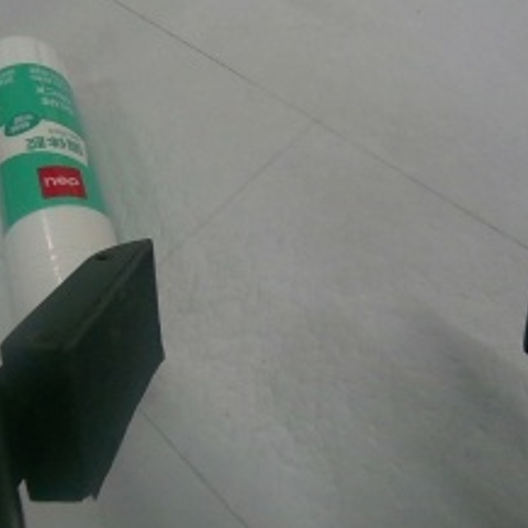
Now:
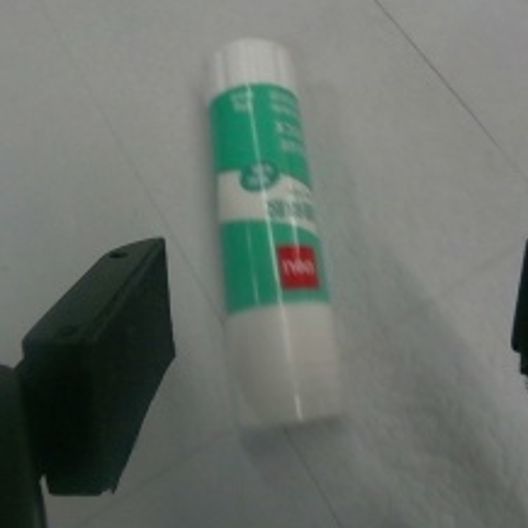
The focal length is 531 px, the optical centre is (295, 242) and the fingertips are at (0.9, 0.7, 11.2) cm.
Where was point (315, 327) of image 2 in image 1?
[79, 223]
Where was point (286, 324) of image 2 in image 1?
[46, 222]
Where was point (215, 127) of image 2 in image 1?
out of view
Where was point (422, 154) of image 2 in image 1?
[193, 106]
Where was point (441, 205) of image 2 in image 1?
[215, 137]
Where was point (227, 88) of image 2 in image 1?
out of view
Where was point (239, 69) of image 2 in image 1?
[2, 58]
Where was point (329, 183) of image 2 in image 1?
[115, 147]
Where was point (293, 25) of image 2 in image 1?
[72, 47]
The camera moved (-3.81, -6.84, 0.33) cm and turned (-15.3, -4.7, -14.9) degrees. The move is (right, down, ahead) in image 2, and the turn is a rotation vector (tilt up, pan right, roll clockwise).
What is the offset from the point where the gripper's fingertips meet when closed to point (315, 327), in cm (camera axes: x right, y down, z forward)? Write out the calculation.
Match in image 1: (79, 223)
Lens distortion: small
Without the rotation = (79, 223) rotated by (15.3, 4.7, 14.9) degrees = (148, 28)
Disparity in y = 28 − 327 = -299 px
Pixels from centre = 28 − 242 = -214 px
Depth = (focal length × move down − pixels from centre × move ahead) / disparity = (531 × (-6.84) − (-214) × 0.33) / (-299) = (-3632.04 − (-70.62)) / (-299) = -3561.42 / (-299) = 11.9 cm
Right of the camera = (x − centre x) × depth / focal length = (315 − 295) × 11.9 / 531 = 0.4 cm
Down from the camera = (y − centre y) × depth / focal length = (327 − 242) × 11.9 / 531 = 1.9 cm
From the fingertips = (right, down, depth) − fingertips = (0.4, 1.9, 11.9) − (0.9, 0.7, 11.2) = (-0.5, 1.2, 0.7) cm
Between the fingers? maybe
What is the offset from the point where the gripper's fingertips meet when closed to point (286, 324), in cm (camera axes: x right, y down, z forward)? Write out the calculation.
Match in image 1: (46, 222)
Lens distortion: small
Without the rotation = (46, 222) rotated by (15.3, 4.7, 14.9) degrees = (116, 19)
Disparity in y = 19 − 324 = -305 px
Pixels from centre = 19 − 242 = -223 px
Depth = (focal length × move down − pixels from centre × move ahead) / disparity = (531 × (-6.84) − (-223) × 0.33) / (-305) = (-3632.04 − (-73.59)) / (-305) = -3558.45 / (-305) = 11.7 cm
Right of the camera = (x − centre x) × depth / focal length = (286 − 295) × 11.7 / 531 = -0.2 cm
Down from the camera = (y − centre y) × depth / focal length = (324 − 242) × 11.7 / 531 = 1.8 cm
From the fingertips = (right, down, depth) − fingertips = (-0.2, 1.8, 11.7) − (0.9, 0.7, 11.2) = (-1.1, 1.1, 0.5) cm
Between the fingers? maybe
